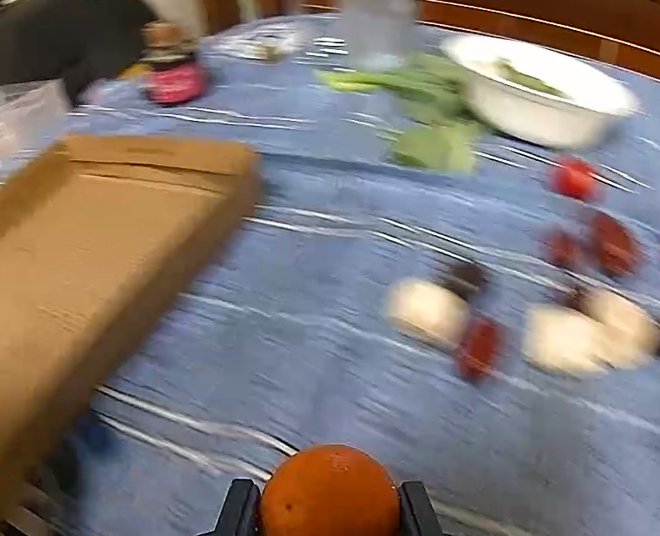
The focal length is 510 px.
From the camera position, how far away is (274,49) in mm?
554

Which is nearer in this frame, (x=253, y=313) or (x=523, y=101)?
(x=253, y=313)

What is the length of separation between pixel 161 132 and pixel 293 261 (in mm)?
237

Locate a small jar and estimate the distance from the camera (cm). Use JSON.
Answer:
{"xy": [172, 73], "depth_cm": 46.8}

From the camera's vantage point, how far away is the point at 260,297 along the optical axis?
0.267m

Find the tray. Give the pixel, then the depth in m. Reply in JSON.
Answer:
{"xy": [56, 302], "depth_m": 0.277}

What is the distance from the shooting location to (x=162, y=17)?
57.46 inches

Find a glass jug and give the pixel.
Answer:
(375,12)

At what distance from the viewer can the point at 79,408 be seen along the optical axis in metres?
0.215

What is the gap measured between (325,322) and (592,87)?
32.5cm

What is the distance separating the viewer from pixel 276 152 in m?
0.346

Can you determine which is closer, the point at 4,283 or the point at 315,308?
the point at 315,308

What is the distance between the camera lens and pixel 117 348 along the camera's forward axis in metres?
0.232

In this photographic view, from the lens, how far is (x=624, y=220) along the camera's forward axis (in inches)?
11.50

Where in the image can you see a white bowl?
[542, 92]

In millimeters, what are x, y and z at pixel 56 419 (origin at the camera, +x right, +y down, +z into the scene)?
(-124, 64, 199)

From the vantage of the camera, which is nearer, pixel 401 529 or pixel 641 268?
pixel 401 529

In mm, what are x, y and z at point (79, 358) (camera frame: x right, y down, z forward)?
(-112, 37, 206)

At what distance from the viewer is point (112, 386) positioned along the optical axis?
0.755 feet

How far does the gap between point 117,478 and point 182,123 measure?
0.345m

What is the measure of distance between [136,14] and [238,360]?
1356mm
